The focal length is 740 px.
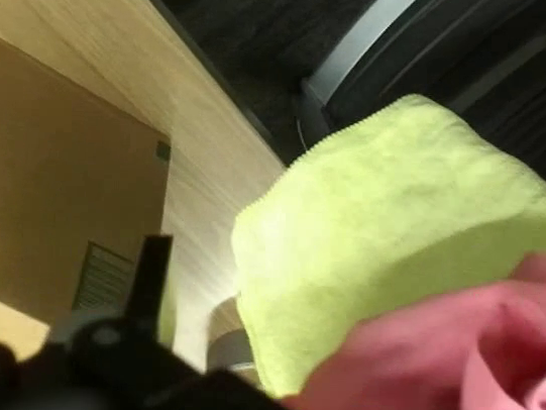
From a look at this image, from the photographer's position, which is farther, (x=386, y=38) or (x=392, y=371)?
(x=386, y=38)

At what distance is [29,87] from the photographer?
53.1cm

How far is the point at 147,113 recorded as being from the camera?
0.603 metres

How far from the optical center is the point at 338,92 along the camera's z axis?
0.819 meters

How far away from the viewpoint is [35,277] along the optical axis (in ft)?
1.303

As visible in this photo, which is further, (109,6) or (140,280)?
(109,6)

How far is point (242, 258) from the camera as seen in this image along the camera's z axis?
431 mm

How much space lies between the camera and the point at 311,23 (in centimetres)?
131.7

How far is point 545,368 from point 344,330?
14.6 centimetres

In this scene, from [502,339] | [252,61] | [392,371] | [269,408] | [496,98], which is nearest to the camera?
[269,408]

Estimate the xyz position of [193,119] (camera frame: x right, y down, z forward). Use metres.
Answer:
(-0.067, -0.071, 0.609)

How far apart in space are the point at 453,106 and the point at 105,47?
1.046 ft

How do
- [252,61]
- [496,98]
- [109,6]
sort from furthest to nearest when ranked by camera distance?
[252,61] > [496,98] > [109,6]

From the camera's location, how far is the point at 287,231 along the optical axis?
0.416m

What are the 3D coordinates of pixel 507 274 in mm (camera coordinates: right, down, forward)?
(91, 27, 296)

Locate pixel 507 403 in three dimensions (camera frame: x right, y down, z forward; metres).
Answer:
(0.067, 0.056, 0.219)

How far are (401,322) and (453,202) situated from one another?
3.94 inches

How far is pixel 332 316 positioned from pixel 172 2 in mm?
1027

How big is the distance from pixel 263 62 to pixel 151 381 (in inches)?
50.67

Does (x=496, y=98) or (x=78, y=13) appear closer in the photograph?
(x=78, y=13)

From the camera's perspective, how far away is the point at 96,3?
0.549m

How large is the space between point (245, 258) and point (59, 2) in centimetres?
26.2

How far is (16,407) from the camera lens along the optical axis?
0.107m
